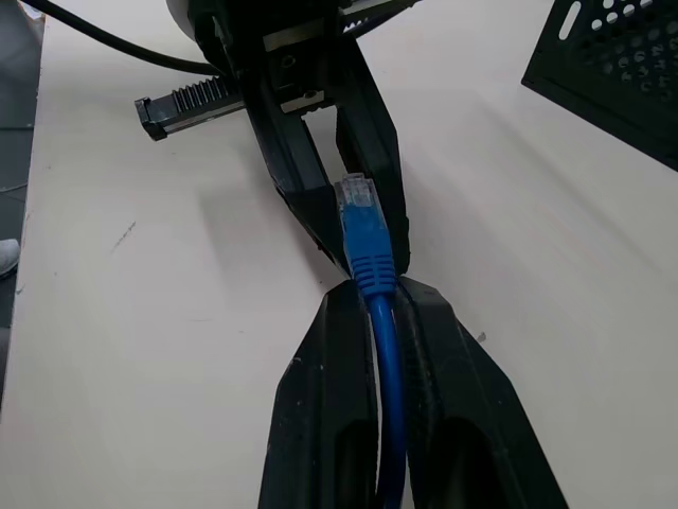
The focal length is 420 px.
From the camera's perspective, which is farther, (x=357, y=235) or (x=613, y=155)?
(x=613, y=155)

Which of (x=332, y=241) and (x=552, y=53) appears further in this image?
(x=552, y=53)

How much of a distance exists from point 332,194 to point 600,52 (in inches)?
7.22

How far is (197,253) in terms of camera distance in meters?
0.169

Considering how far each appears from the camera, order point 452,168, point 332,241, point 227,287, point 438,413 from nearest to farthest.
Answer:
point 438,413 → point 332,241 → point 227,287 → point 452,168

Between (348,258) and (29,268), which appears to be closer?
(348,258)

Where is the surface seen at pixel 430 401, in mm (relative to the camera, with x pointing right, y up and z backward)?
(14, -22, -63)

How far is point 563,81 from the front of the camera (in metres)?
0.231

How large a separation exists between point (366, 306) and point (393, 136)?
63 mm

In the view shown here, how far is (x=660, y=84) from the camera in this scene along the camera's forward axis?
7.74 inches

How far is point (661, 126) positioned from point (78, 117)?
295 millimetres

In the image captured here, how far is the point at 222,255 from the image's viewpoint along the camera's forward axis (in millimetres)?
169

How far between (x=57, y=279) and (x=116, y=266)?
0.022m

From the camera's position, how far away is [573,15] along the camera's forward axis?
0.714 feet

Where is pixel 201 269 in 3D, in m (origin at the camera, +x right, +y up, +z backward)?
(-0.053, -0.006, -0.165)

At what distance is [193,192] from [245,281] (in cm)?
5.4

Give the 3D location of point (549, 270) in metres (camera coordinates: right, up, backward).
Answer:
(0.088, -0.006, -0.171)

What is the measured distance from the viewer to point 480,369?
6.7cm

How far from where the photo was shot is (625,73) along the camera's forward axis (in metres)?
0.207

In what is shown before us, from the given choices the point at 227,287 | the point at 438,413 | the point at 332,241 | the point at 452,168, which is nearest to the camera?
the point at 438,413

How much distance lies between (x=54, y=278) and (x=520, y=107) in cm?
24.6

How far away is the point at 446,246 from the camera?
0.176 metres

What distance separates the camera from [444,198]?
0.192 metres
